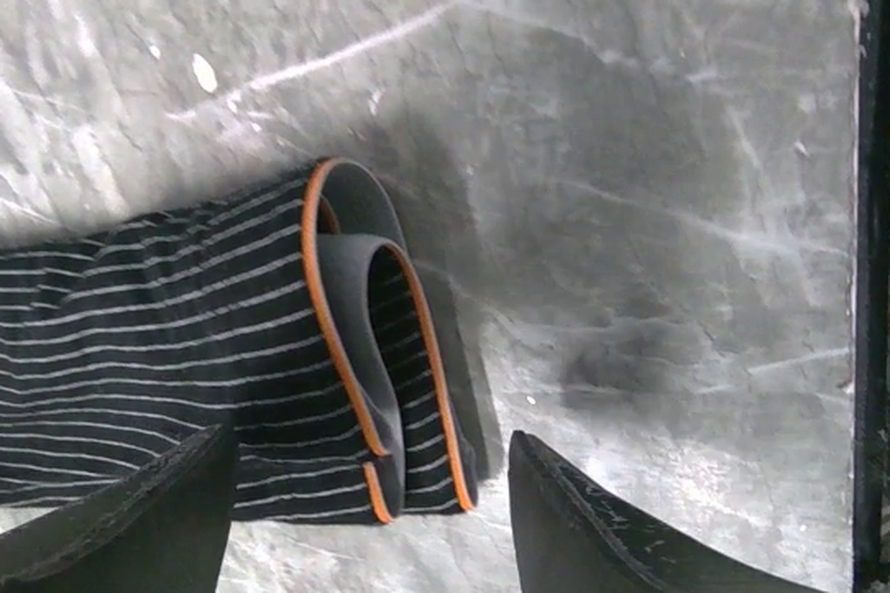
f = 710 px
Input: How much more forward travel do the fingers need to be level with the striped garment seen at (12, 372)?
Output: 0.049 meters
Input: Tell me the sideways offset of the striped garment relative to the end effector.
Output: 0.111 meters left
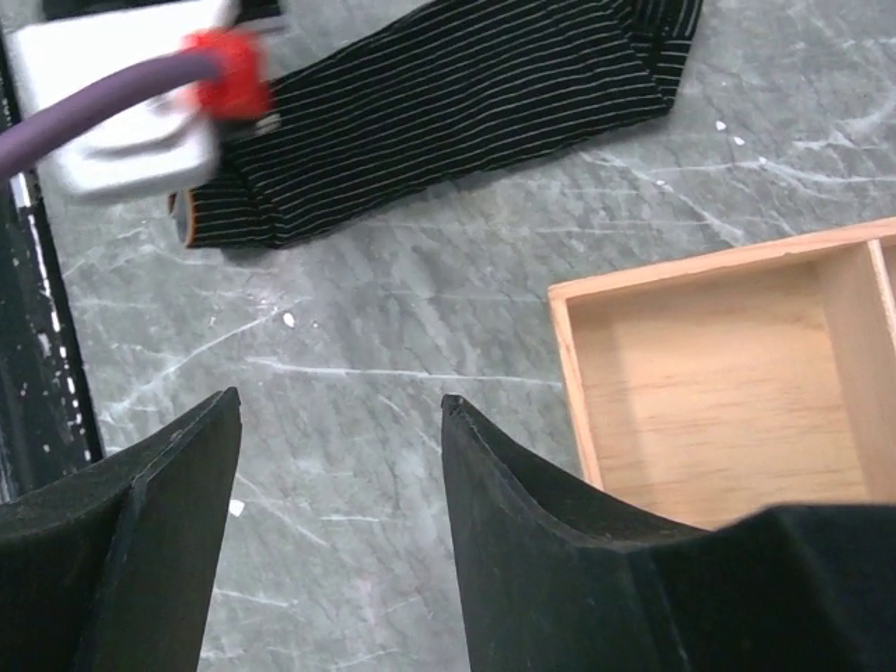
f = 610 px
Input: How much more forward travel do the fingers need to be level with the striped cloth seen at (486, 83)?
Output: 0.198 meters
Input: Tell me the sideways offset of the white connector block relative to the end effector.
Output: 0.050 meters left
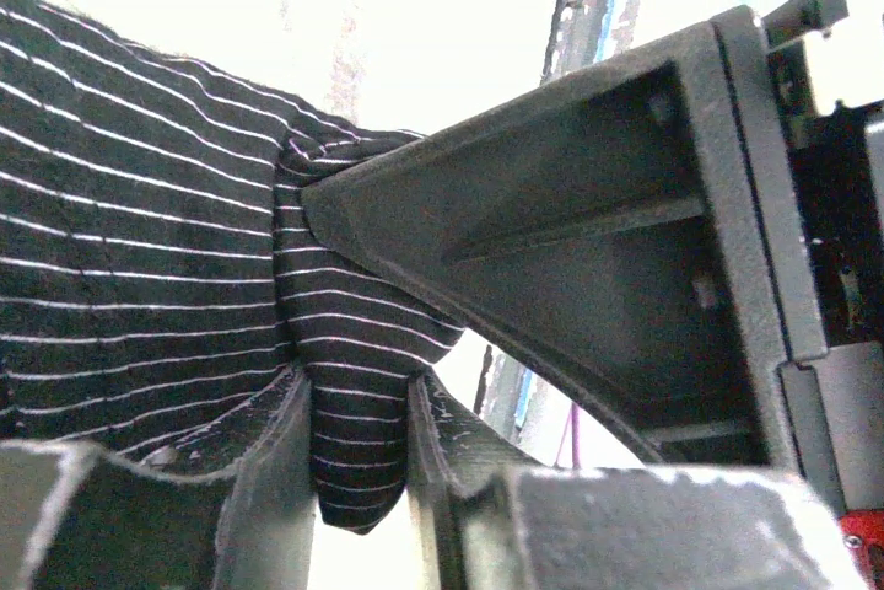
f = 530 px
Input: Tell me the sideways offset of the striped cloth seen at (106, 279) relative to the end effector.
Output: 0.038 meters left
